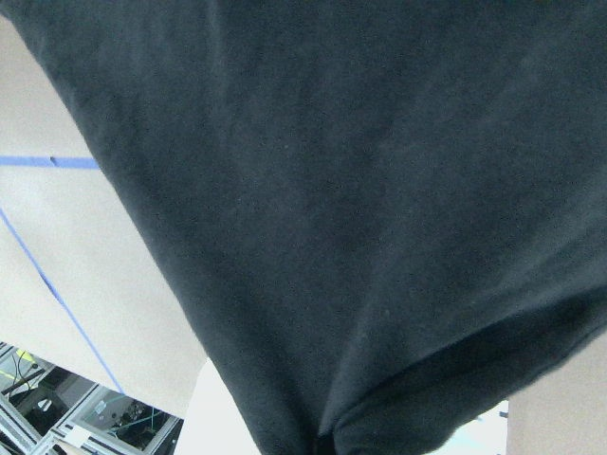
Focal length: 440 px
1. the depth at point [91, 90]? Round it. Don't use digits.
twenty-five centimetres
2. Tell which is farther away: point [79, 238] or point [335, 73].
point [79, 238]
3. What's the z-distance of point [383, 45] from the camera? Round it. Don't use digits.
nineteen centimetres
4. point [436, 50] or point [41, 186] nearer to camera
point [436, 50]
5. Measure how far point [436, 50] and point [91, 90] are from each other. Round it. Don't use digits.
nineteen centimetres
